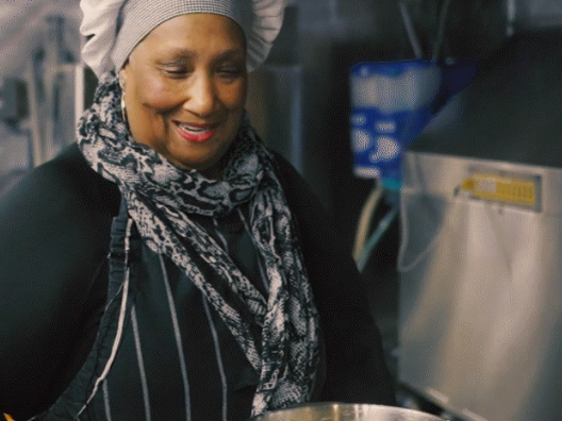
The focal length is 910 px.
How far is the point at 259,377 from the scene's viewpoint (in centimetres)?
108

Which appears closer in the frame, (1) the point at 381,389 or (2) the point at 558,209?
(1) the point at 381,389

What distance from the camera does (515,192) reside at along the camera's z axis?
171cm

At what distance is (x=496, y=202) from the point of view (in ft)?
5.83

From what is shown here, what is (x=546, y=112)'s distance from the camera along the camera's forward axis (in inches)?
68.0

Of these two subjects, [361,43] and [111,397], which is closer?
[111,397]

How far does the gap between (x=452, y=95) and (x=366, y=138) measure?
0.72ft

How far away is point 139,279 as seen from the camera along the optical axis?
3.45 ft

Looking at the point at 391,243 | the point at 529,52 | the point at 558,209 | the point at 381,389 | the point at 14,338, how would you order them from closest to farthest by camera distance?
the point at 14,338 < the point at 381,389 < the point at 558,209 < the point at 529,52 < the point at 391,243

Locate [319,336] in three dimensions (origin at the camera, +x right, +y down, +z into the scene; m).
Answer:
(0.05, 0.16, 1.17)

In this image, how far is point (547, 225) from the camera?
166cm

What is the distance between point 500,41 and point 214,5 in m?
1.27

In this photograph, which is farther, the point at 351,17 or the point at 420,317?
the point at 351,17

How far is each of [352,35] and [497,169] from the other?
0.82 meters

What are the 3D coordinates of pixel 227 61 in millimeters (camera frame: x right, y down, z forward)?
(-59, -165, 1002)

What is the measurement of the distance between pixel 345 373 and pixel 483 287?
0.68 meters

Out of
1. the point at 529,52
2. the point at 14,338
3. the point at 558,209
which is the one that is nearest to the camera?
the point at 14,338

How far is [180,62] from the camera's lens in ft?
3.28

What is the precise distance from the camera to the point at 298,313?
1114mm

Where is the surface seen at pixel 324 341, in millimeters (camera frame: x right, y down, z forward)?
(55, 173, 1232)

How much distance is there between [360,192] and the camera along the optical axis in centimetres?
241

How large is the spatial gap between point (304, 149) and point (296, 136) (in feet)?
0.28

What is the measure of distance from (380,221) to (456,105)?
0.47 m
